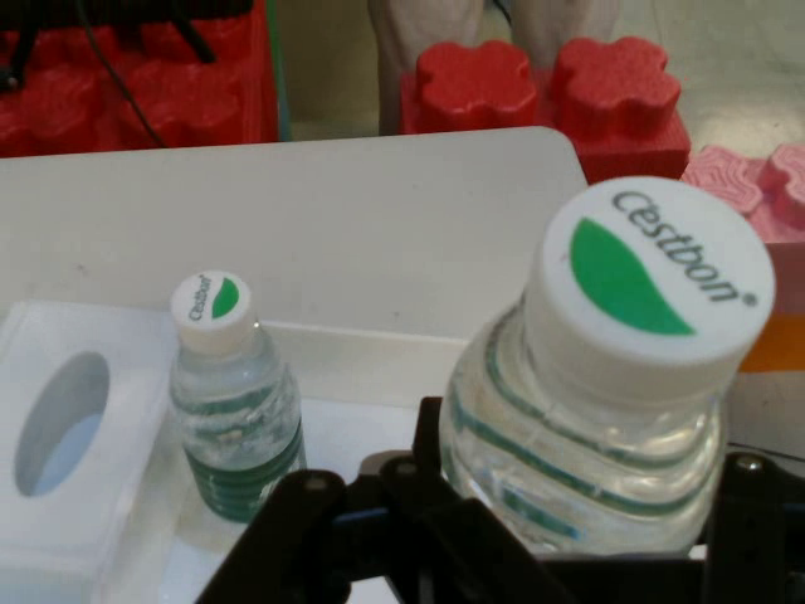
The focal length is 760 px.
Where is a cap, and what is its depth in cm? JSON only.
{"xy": [210, 305], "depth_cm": 30.1}
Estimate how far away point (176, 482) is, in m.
0.427
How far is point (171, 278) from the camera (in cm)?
57.0
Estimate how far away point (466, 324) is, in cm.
54.5
